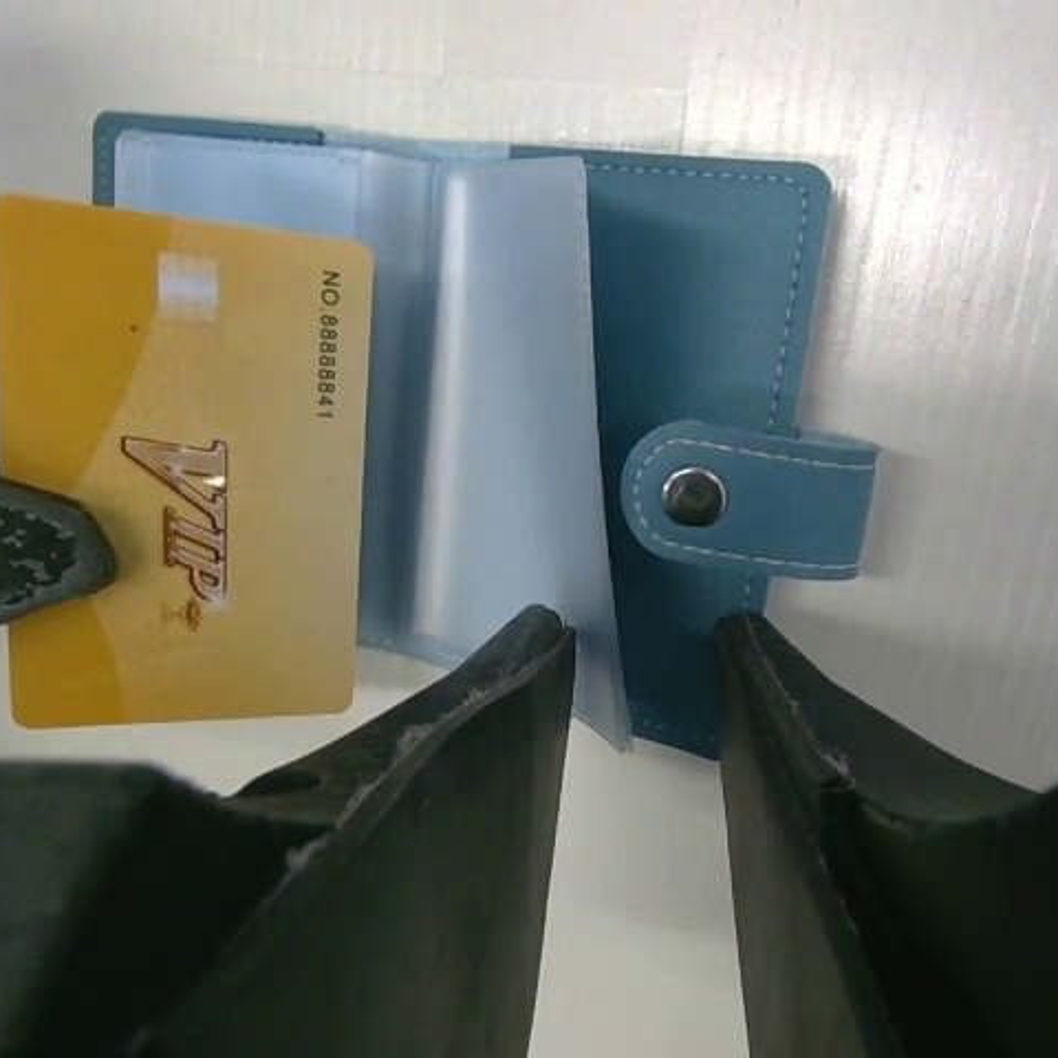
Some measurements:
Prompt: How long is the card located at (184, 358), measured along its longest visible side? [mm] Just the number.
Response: 80

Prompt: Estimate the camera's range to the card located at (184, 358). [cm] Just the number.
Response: 12.8

